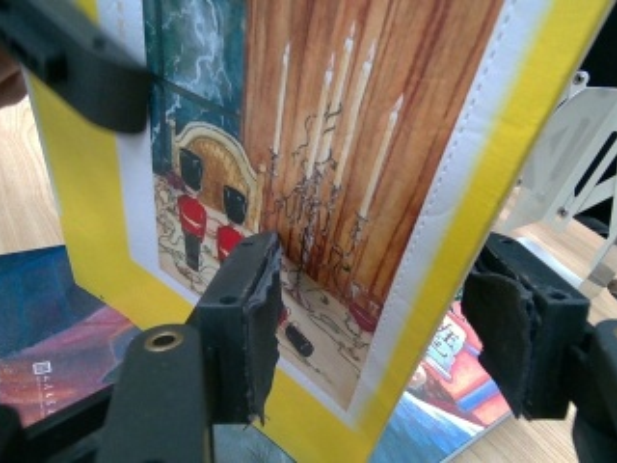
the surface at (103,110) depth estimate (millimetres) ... 119
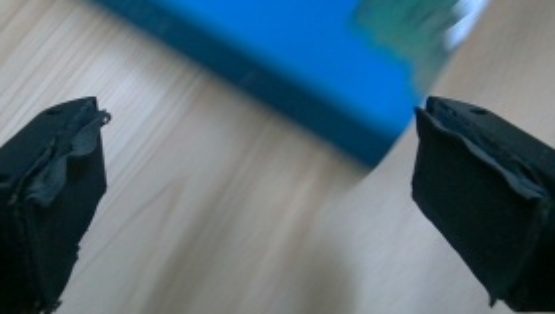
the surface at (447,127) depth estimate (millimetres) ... 92
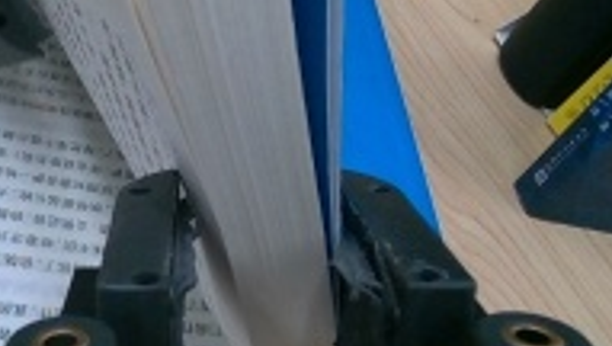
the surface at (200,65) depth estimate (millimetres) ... 80
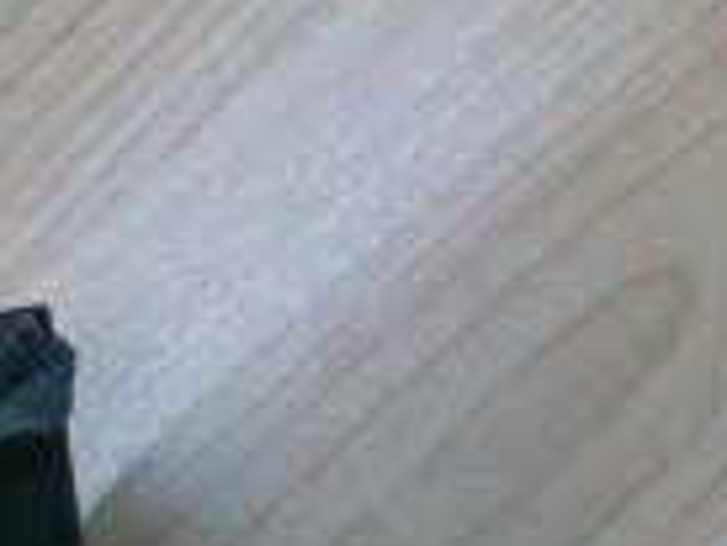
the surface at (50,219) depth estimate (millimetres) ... 119
